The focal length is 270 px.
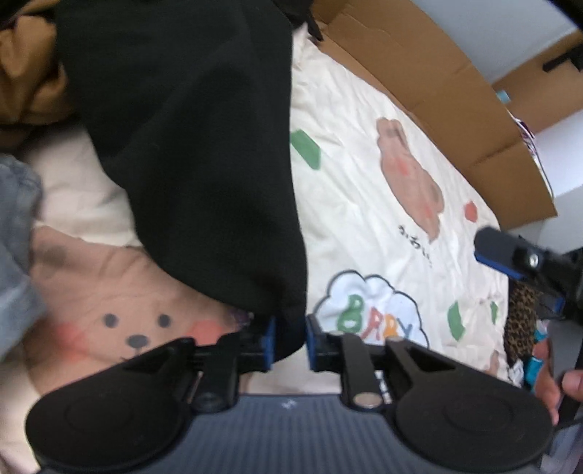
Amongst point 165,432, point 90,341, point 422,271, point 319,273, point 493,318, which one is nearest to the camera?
point 165,432

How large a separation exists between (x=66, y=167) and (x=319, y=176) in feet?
0.880

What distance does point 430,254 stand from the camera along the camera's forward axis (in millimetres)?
388

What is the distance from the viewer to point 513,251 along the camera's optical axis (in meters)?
0.127

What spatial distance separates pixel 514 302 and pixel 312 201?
612 millimetres

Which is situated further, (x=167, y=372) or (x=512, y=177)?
(x=512, y=177)

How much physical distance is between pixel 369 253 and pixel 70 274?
0.307m

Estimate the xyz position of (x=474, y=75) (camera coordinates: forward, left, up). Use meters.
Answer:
(0.397, -0.421, 0.423)

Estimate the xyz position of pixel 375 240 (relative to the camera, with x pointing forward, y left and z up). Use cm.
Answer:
(32.5, -10.7, 2.5)

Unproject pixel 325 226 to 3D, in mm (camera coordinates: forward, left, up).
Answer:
(289, -38, 37)

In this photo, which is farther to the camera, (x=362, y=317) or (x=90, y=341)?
(x=362, y=317)

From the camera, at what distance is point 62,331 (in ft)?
0.461

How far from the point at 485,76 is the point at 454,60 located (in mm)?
108

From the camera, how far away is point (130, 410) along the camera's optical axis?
0.049 metres

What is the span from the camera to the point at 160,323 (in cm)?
18.2

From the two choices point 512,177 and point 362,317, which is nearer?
point 362,317

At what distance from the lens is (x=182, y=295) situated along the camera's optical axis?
0.196 m

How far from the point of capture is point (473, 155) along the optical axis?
542mm

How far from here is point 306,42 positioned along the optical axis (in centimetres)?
36.7

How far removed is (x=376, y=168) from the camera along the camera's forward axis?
14.58 inches

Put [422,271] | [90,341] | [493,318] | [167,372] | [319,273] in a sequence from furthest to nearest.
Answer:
1. [493,318]
2. [422,271]
3. [319,273]
4. [90,341]
5. [167,372]

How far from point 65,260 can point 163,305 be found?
0.090 meters

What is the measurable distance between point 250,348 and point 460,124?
70.2cm
